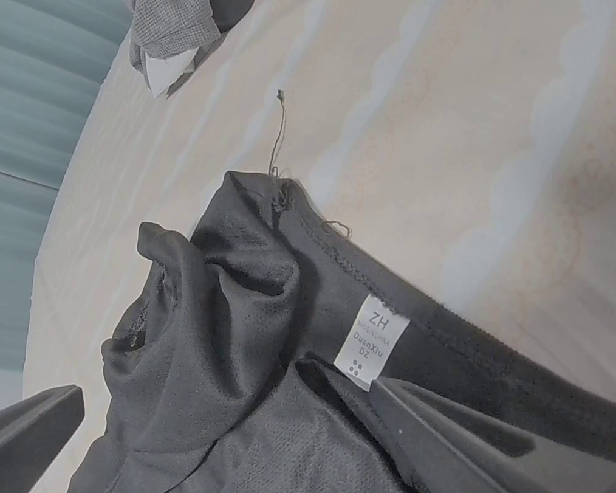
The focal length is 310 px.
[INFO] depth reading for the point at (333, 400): 11.9 centimetres
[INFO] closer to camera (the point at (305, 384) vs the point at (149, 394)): the point at (305, 384)
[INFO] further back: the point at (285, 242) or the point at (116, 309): the point at (116, 309)
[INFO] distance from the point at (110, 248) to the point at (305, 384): 31.6 centimetres
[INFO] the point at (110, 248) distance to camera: 32.8 centimetres
